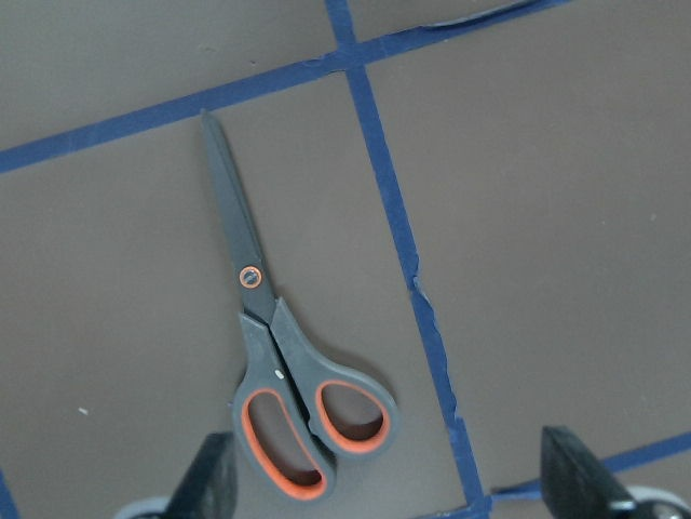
how far is the scissors at <288, 375> off the gripper centerline, left or right? A rough figure will do. left: 4 cm
The scissors at <288, 375> — how far ahead of the fingertips along the approach axis? A rough figure will do. 9 cm
